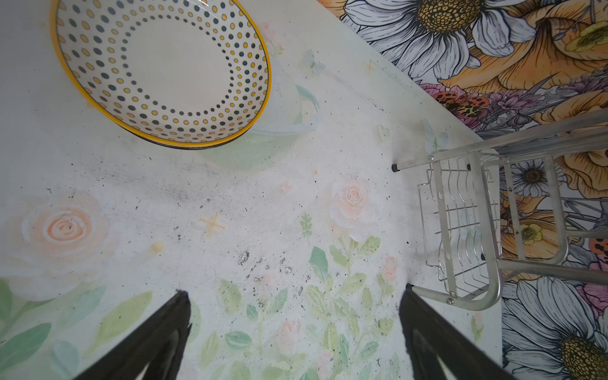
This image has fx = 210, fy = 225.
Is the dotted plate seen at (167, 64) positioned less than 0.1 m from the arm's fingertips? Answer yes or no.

no

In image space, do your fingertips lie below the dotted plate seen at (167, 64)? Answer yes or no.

yes

